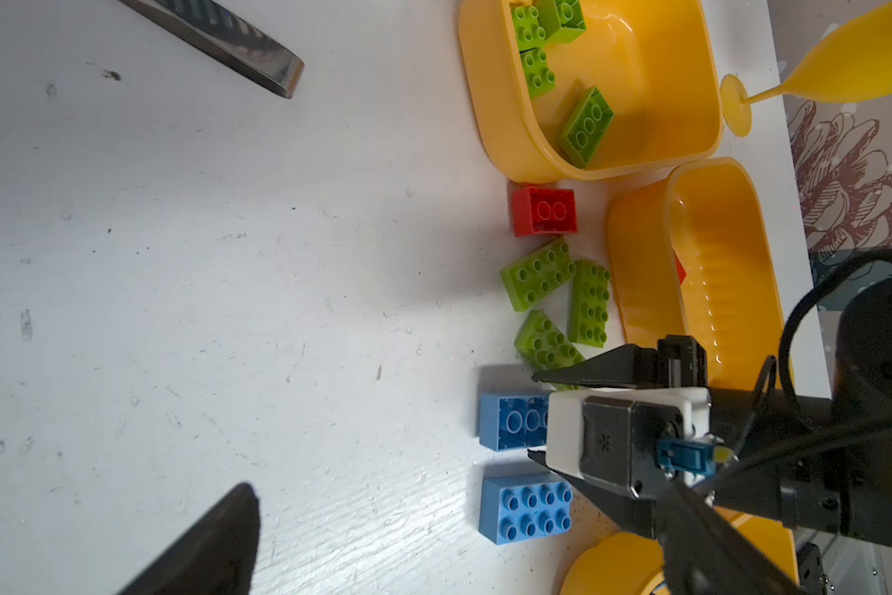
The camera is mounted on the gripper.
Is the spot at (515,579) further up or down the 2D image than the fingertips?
down
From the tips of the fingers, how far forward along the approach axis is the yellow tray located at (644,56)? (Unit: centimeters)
39.8
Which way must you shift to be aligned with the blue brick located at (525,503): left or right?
right
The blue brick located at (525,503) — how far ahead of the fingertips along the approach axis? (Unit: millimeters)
120
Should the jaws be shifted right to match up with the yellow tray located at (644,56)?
yes
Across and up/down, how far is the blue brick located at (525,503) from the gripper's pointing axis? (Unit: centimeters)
right by 4.6, then down by 17.0
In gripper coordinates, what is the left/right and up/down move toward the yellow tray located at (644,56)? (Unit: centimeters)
right by 19.0, then up by 6.3
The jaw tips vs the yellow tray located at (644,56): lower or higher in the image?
lower
